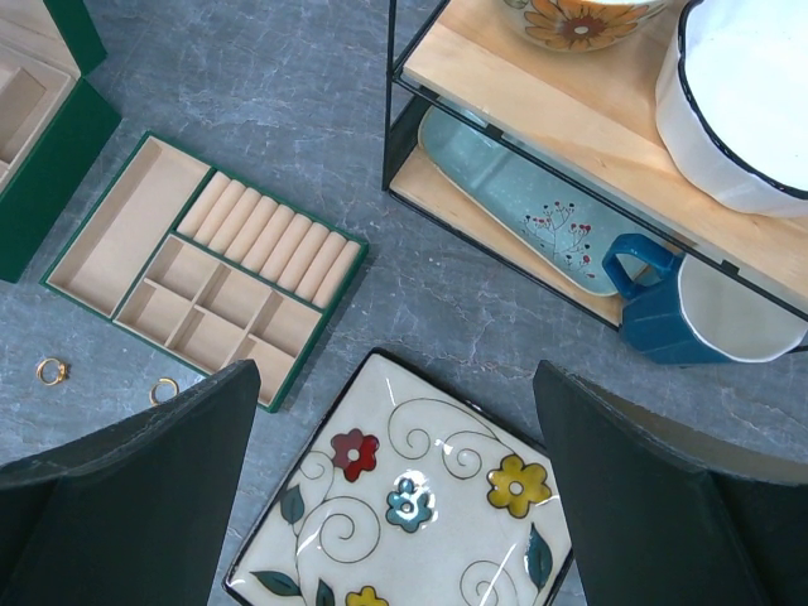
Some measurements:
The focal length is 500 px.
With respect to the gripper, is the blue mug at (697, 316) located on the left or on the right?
Right
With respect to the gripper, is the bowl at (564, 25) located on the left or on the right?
Right
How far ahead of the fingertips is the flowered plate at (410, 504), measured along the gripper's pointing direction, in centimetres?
4.7 centimetres
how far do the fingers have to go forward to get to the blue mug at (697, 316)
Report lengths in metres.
0.105 metres
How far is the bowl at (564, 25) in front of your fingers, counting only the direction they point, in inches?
6.8 inches
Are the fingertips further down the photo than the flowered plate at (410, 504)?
No
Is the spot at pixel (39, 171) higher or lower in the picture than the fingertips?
Higher
